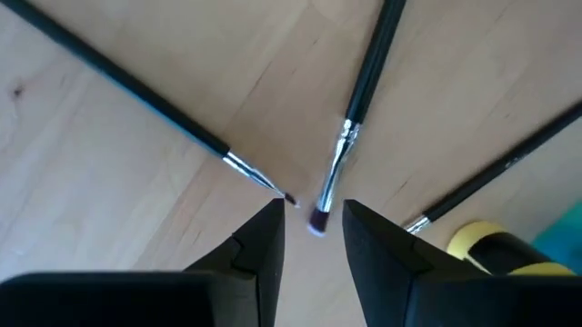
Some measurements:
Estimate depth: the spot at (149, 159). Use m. 0.116 metres
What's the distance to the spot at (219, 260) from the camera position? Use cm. 6.2 centimetres
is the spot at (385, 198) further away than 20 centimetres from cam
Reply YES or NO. NO
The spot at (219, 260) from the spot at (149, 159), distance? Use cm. 7.1 centimetres
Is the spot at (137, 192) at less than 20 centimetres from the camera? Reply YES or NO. YES
